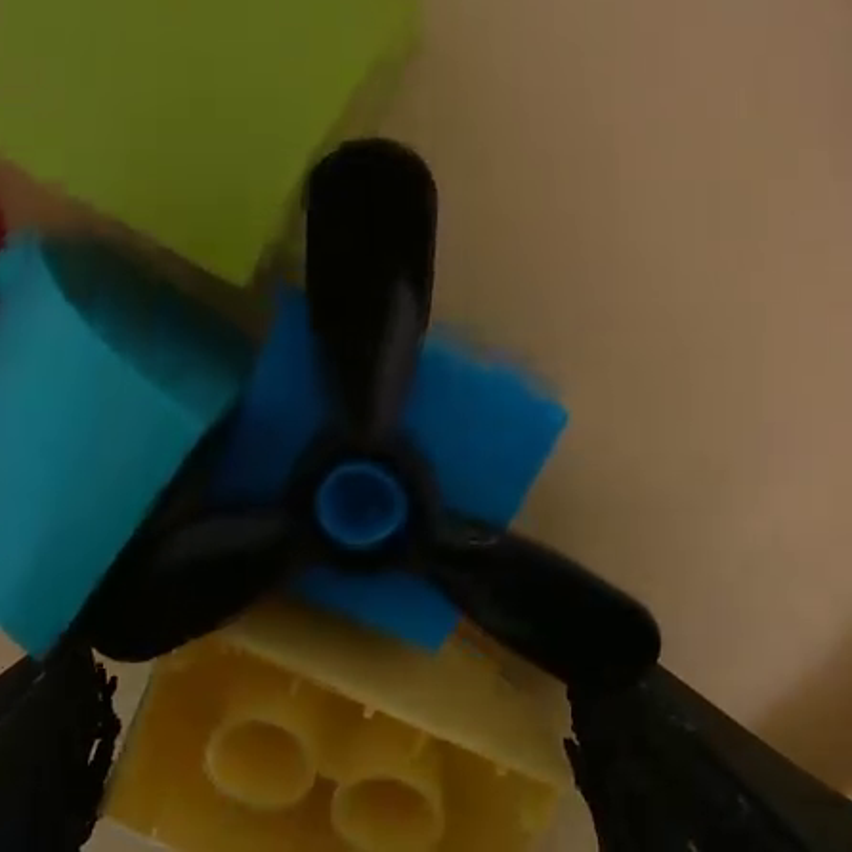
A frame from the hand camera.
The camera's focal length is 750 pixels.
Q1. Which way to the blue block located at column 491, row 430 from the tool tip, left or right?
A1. right

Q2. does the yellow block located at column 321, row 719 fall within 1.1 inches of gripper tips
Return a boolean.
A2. True

